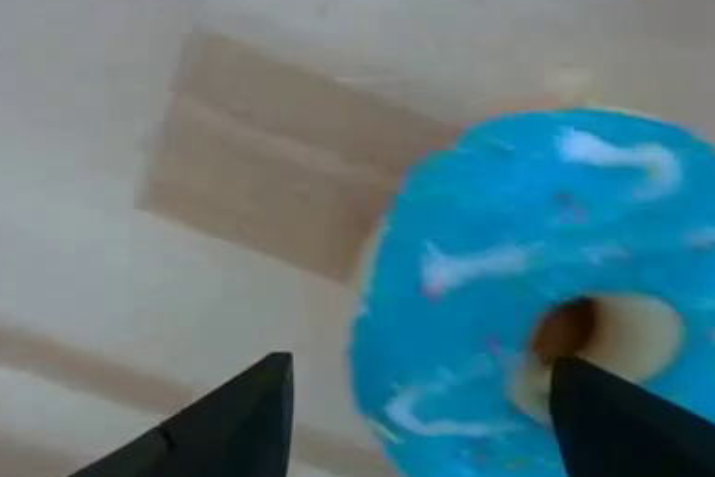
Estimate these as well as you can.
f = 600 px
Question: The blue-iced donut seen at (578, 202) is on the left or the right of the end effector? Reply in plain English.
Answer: It's right for the blue-iced donut seen at (578, 202).

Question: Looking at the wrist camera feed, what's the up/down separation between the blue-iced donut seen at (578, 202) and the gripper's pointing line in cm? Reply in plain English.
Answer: You need 3.4 cm up.

